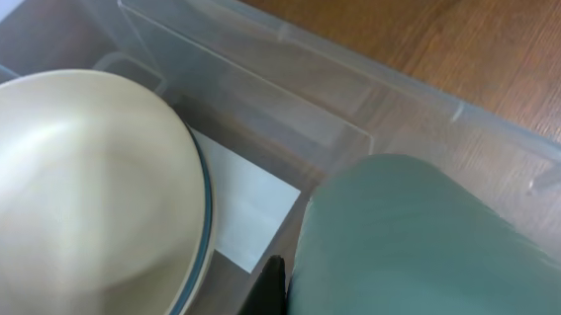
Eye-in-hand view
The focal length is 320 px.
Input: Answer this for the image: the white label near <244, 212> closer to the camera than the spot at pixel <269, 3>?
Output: Yes.
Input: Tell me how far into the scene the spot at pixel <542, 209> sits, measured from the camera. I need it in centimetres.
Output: I'd estimate 22.5 centimetres.
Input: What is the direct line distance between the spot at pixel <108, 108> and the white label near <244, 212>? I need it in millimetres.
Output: Somewhere around 128 millimetres.
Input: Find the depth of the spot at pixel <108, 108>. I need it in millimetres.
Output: Depth: 243 millimetres.
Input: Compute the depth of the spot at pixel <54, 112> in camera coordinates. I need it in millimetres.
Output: Maybe 244 millimetres.
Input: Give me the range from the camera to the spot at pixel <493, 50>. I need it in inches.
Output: It's roughly 10.8 inches from the lens.
